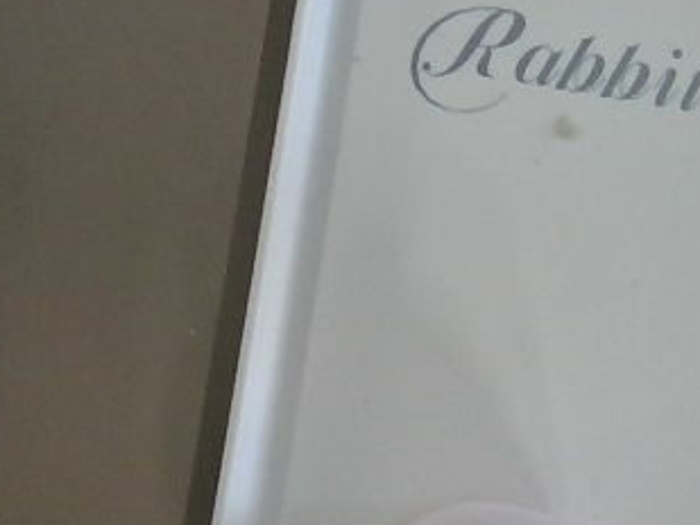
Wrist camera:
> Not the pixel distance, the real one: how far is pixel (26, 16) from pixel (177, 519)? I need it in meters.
0.123 meters
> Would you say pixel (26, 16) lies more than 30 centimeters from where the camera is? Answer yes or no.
no
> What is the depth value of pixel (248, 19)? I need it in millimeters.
252 millimeters
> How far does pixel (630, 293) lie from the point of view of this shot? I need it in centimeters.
25.5 centimeters
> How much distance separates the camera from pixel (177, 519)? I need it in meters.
0.246 meters
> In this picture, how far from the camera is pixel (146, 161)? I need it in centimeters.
24.9 centimeters
